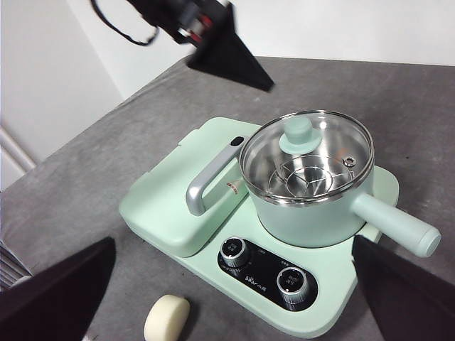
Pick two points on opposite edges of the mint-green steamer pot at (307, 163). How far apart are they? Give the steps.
Real span: about 17.4 cm
Edge pixels: (310, 247), (322, 110)
Span in the image = sqrt((322 - 310)^2 + (247 - 110)^2) = 138 px
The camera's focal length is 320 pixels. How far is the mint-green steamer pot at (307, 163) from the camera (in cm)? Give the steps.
Depth = focal length * real span / span in the image = 320 * 17.4 / 138 = 40.3 cm
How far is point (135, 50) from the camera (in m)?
1.286
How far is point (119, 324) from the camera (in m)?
0.449
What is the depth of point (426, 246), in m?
0.291
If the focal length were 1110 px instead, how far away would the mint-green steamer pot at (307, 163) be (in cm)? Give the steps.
Depth = focal length * real span / span in the image = 1110 * 17.4 / 138 = 140.0 cm
